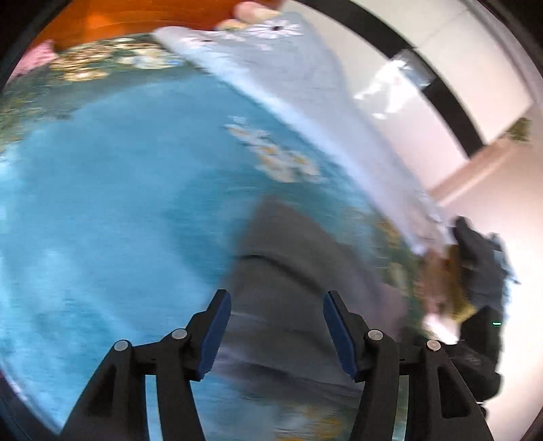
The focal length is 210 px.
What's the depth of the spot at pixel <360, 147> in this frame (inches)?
22.3 inches
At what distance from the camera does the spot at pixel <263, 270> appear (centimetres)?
21.0 centimetres
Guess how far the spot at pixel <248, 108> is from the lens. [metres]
0.413 metres
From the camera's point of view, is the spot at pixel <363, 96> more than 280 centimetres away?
no
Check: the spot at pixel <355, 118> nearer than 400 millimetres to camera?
no
